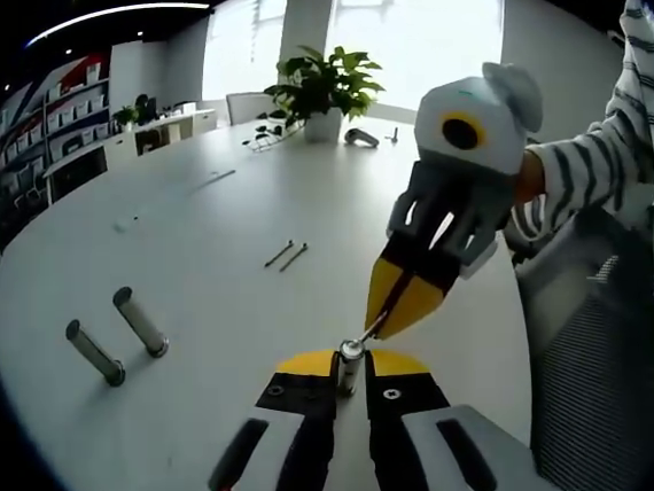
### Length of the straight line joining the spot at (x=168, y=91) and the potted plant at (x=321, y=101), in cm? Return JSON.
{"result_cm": 506.4}

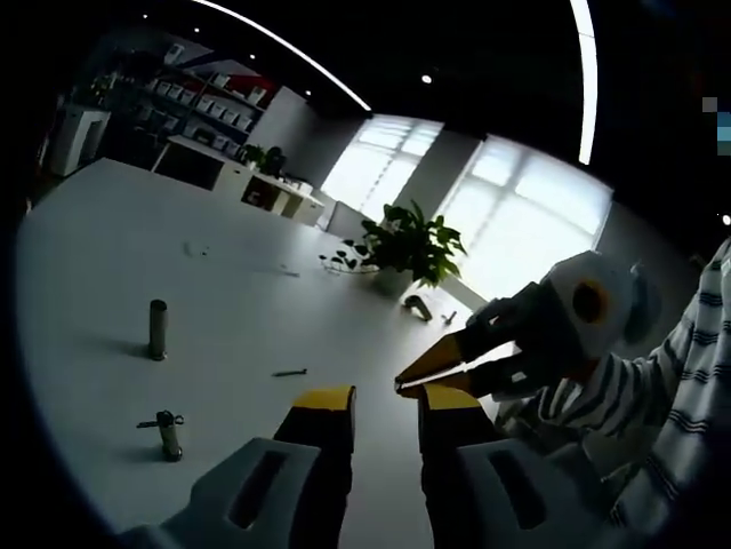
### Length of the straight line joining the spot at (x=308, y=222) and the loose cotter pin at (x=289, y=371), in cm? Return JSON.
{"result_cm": 314.4}

